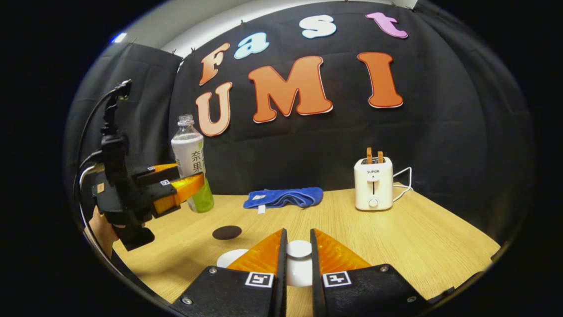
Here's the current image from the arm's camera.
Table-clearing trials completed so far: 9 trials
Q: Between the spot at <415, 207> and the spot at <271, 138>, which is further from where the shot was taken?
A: The spot at <271, 138>.
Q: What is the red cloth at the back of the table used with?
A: The cloth is blue, not red.
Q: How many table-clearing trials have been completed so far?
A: 9 trials
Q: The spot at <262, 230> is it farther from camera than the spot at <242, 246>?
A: Yes.
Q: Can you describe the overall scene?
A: A fisheye view looks across a light wooden table set against a black backdrop with colourful letters on it. A bottle, a folded cloth and a white toaster stand towards the back, with a dark round disc nearer the front. Gripper jaws with orange parts reach in from the bottom, and another gripper is on the left.
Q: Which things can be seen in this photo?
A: Bottle, cloth, toaster, dark disc, grippers, table, wall letters.
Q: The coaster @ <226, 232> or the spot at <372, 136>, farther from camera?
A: The spot at <372, 136>.
